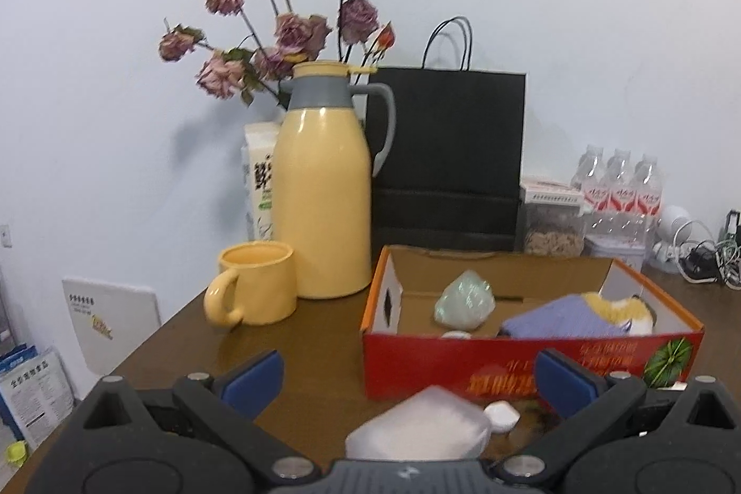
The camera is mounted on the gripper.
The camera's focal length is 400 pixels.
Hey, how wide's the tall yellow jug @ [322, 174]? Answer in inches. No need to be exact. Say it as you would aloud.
five inches
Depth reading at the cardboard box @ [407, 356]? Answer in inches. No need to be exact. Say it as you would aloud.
twelve inches
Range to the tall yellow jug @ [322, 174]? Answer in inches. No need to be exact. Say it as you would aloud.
nineteen inches
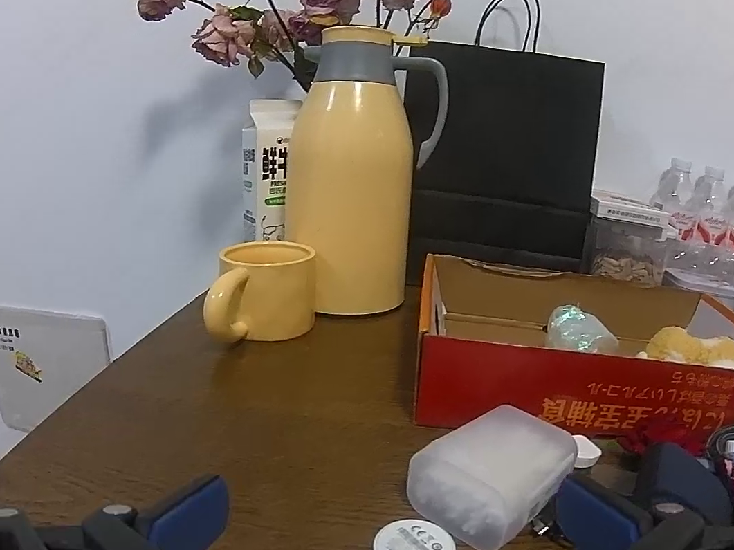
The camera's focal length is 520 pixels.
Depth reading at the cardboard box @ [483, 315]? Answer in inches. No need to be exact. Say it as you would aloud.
twenty-two inches
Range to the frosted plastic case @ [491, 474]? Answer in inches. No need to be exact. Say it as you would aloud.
ten inches
